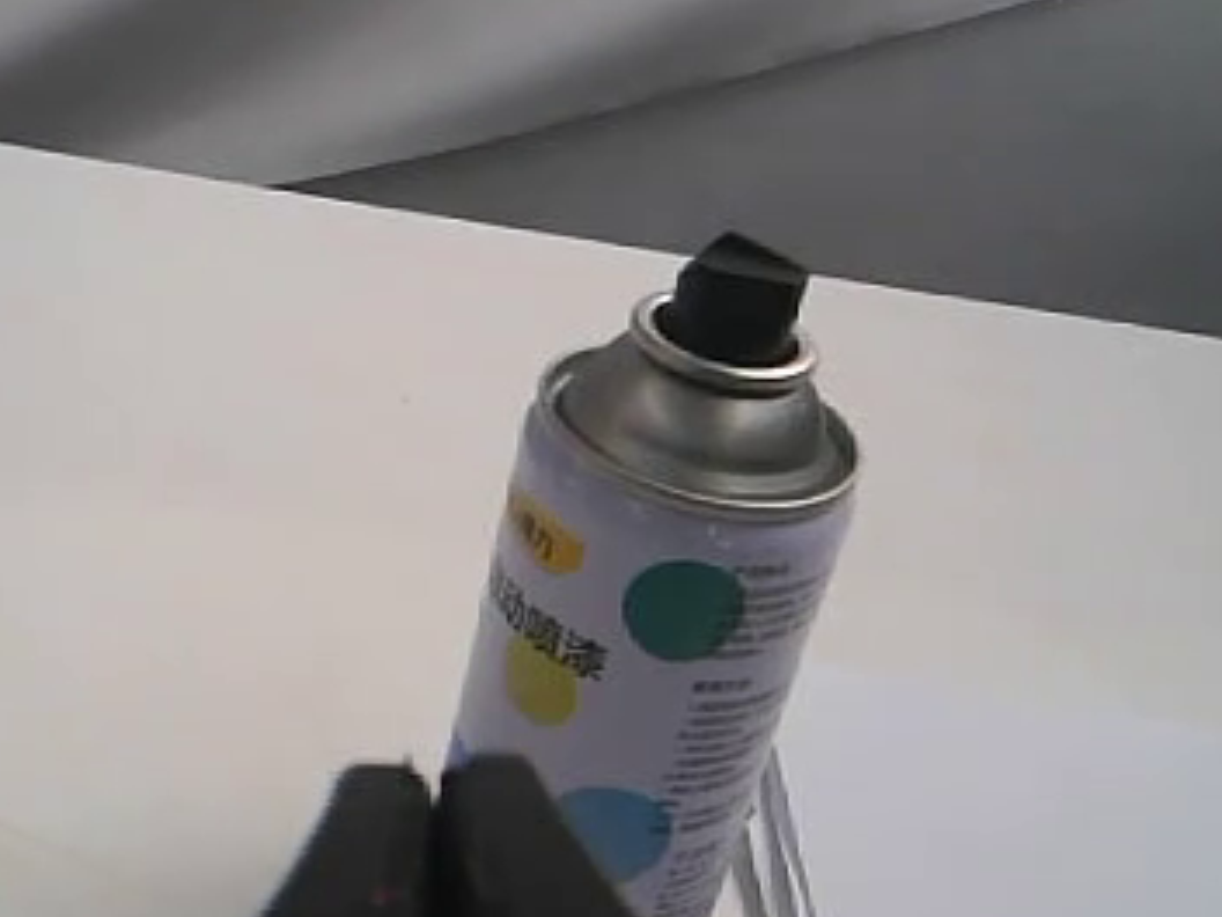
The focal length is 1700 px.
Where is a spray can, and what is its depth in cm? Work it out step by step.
Pixel: (682, 488)
Endpoints: (500, 525), (806, 628)
Size in pixels = sqrt((806 - 500)^2 + (628 - 525)^2) = 323 px
Actual size: about 4.7 cm
Depth = focal length * actual size / size in pixels = 1700 * 4.7 / 323 = 24.7 cm
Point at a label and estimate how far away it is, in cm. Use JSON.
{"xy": [643, 626], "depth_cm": 24.1}
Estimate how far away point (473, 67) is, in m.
0.847
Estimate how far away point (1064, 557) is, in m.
0.525
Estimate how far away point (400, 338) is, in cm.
58.1
